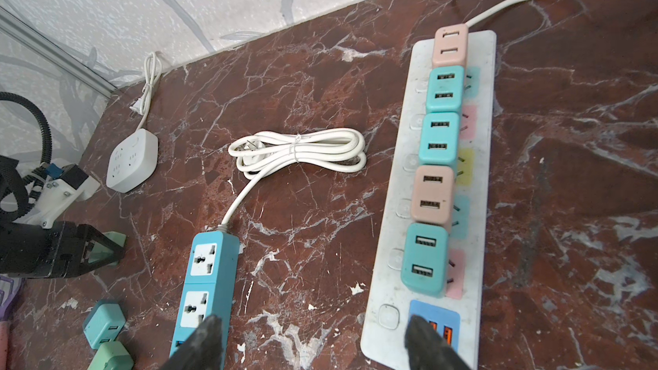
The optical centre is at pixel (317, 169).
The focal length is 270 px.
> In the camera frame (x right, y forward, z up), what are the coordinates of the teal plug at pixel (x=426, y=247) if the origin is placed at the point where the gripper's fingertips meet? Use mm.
(77, 80, 7)
